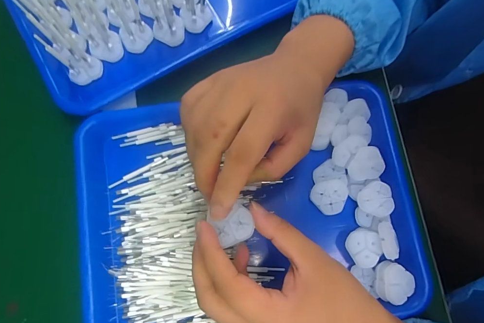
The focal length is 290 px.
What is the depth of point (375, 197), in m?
0.30
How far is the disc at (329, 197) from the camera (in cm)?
30.3
